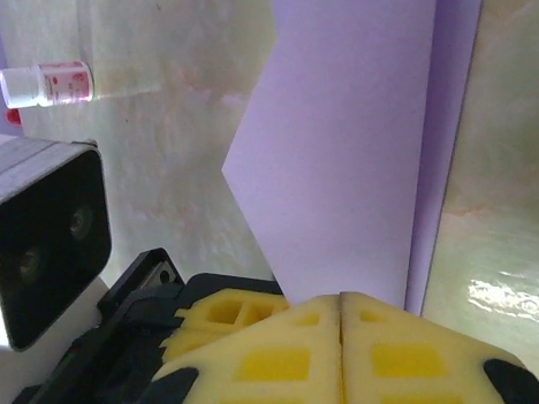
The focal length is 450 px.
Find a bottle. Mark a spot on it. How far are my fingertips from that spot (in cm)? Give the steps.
Where the fingertips would meet: at (339, 314), depth ~ 9.3 cm
Bottle: at (43, 85), depth ~ 29.7 cm
Ahead = object depth - fingertip depth = 29.7 - 9.3 = 20.4 cm
Right of the fingertips ~ -19.4 cm
Down from the fingertips ~ -7.2 cm
Total distance = sqrt(ahead**2 + right**2 + down**2) = sqrt(20.4**2 + (-19.4)**2 + (-7.2)**2) = 29.1 cm
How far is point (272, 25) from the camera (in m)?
0.15
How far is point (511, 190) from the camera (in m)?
0.10
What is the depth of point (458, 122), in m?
0.11
